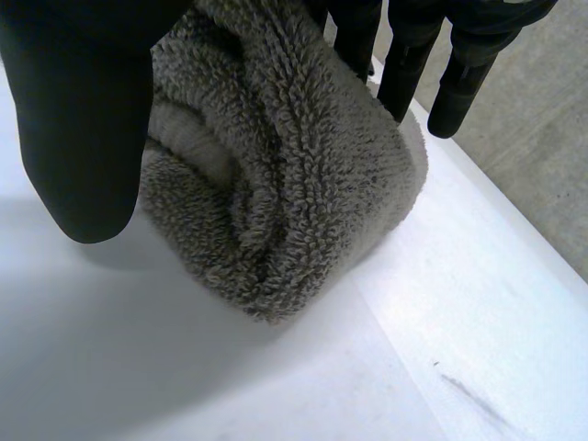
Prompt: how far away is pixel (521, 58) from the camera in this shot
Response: Pixel (521, 58) appears at a camera distance of 60.1 centimetres.

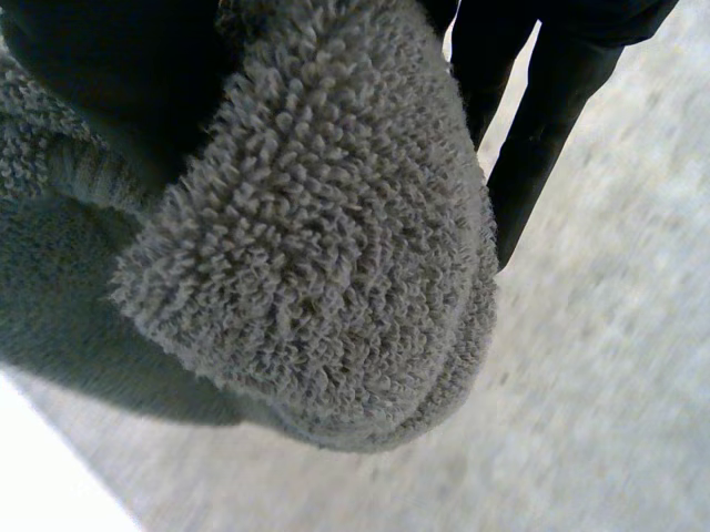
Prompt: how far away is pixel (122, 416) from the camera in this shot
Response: Pixel (122, 416) appears at a camera distance of 49.4 centimetres.

